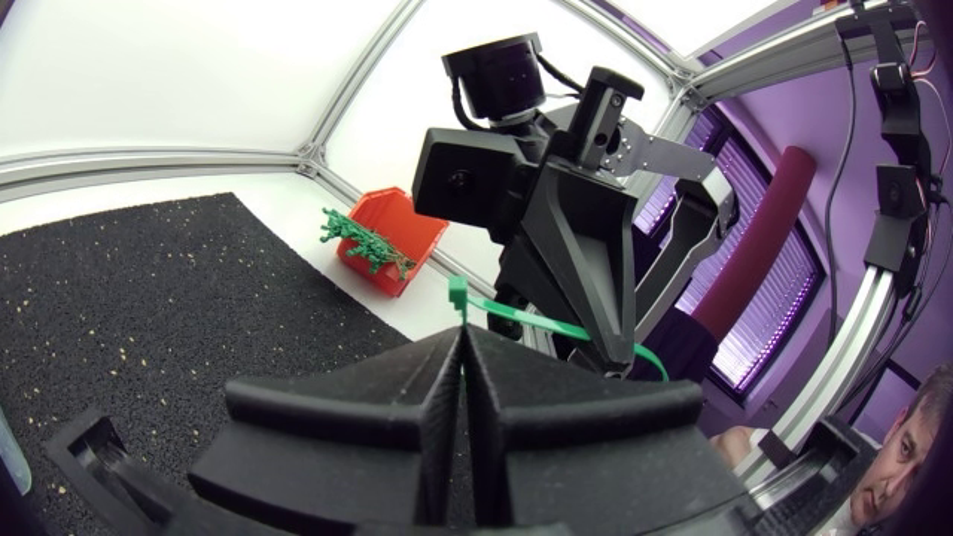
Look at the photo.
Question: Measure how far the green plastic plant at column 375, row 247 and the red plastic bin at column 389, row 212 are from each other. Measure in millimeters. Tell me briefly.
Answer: Around 288 mm.

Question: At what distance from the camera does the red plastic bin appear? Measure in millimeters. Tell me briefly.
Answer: I'd estimate 710 mm.

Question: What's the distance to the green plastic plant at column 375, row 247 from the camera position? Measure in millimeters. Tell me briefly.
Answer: I'd estimate 435 mm.

